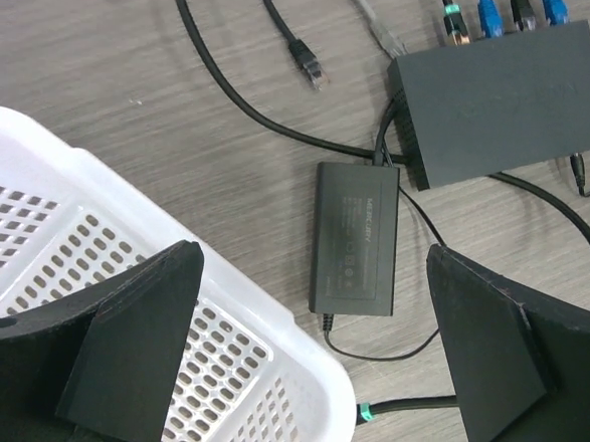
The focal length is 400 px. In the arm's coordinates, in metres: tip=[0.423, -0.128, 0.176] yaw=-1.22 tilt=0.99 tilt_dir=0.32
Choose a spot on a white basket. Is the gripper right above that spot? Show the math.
White basket: at (255, 382)
Spot straight below the gripper: (304, 249)
Error right in the picture ≈ -0.036 m
Error up in the picture ≈ -0.101 m
Picture right, in the arm's axes = (cos(yaw), sin(yaw)) = (cos(-1.22), sin(-1.22)) = (0.344, -0.939)
Picture up, in the arm's axes = (-sin(yaw), cos(yaw)) = (0.939, 0.344)
Move = error right × picture right + error up × picture up = -0.036 × (0.344, -0.939) + (-0.101) × (0.939, 0.344) = (-0.107, -0.001) m
New position = tip + move = (0.423, -0.128) + (-0.107, -0.001) = (0.316, -0.129) m
Length of the move = √((-0.107)² + (-0.001)²) = 0.107 m
Lined up (within 0.02 m)? 0.107 ≥ 0.02, so no
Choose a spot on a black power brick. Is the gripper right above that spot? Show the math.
Black power brick: at (356, 199)
Spot straight below the gripper: (304, 249)
Error right in the picture ≈ 0.035 m
Error up in the picture ≈ 0.035 m
Picture right, in the arm's axes = (cos(yaw), sin(yaw)) = (cos(-1.22), sin(-1.22)) = (0.344, -0.939)
Picture up, in the arm's axes = (-sin(yaw), cos(yaw)) = (0.939, 0.344)
Move = error right × picture right + error up × picture up = 0.035 × (0.344, -0.939) + 0.035 × (0.939, 0.344) = (0.045, -0.021) m
New position = tip + move = (0.423, -0.128) + (0.045, -0.021) = (0.468, -0.149) m
Length of the move = √(0.045² + (-0.021)²) = 0.050 m
Lined up (within 0.02 m)? 0.050 ≥ 0.02, so no
